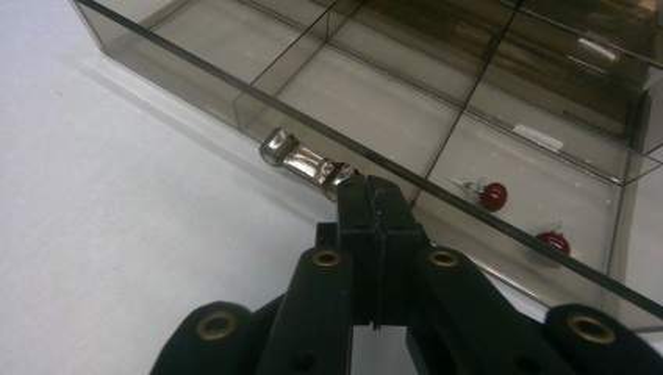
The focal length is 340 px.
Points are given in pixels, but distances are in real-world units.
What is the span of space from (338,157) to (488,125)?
82mm

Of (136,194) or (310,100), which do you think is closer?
(136,194)

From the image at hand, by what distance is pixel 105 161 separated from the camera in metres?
0.126

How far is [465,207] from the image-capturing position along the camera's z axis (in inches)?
3.79

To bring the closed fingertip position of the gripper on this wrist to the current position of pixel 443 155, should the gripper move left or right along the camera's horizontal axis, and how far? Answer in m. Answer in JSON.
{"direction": "right", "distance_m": 0.038}

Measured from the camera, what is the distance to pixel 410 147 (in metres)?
0.142

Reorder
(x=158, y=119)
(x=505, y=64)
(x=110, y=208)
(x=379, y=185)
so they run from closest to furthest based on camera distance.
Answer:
(x=379, y=185) → (x=110, y=208) → (x=158, y=119) → (x=505, y=64)

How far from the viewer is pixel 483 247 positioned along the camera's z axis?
0.107 m

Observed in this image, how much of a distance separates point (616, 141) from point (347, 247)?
0.506 ft

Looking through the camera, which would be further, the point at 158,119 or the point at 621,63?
the point at 621,63

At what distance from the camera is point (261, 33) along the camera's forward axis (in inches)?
6.61

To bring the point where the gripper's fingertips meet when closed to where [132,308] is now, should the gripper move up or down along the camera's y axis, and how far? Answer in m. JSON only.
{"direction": "down", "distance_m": 0.031}

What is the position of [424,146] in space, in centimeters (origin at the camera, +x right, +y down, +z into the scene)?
(3.9, -1.7, 14.3)

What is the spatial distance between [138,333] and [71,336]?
0.061 ft

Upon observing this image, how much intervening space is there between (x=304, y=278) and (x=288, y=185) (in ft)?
0.232

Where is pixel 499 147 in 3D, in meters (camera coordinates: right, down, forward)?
(0.073, -0.017, 0.146)

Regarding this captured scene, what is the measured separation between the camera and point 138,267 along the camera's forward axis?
0.357 ft

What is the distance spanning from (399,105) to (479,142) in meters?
0.038

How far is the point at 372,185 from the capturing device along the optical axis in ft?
0.287

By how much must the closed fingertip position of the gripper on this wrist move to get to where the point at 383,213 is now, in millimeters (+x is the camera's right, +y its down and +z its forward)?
(3, -1, -38)

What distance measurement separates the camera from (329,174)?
4.39 inches

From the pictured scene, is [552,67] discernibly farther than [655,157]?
Yes

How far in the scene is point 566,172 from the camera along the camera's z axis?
0.468 feet

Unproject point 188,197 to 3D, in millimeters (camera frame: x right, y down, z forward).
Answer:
(-51, 4, 122)

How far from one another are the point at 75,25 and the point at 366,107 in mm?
142

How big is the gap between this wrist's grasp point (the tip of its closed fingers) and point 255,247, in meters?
0.037

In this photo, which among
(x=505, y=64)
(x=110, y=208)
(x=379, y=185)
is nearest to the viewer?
(x=379, y=185)
